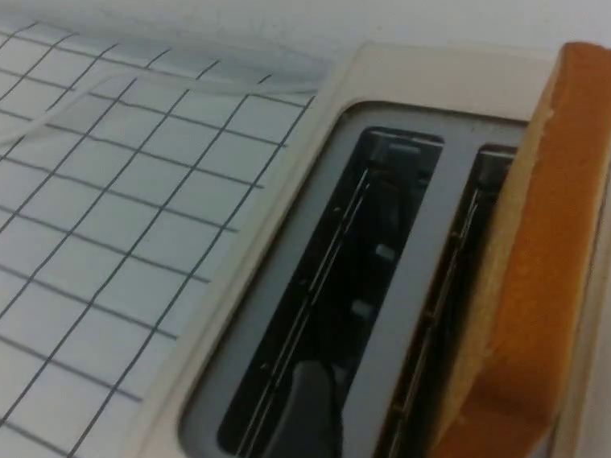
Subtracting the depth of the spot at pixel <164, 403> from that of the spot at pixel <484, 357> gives -5.1 centimetres.
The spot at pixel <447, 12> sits 46.4 centimetres from the camera.
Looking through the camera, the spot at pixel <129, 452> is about 19.0 centimetres away.
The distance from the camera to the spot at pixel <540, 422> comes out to 14.2 centimetres.
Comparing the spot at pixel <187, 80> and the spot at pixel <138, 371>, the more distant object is the spot at pixel <187, 80>.
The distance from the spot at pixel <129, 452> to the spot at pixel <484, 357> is 9.8 centimetres.
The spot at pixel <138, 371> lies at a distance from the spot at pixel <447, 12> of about 28.8 centimetres.
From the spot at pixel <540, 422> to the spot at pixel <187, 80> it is 46.8 centimetres.
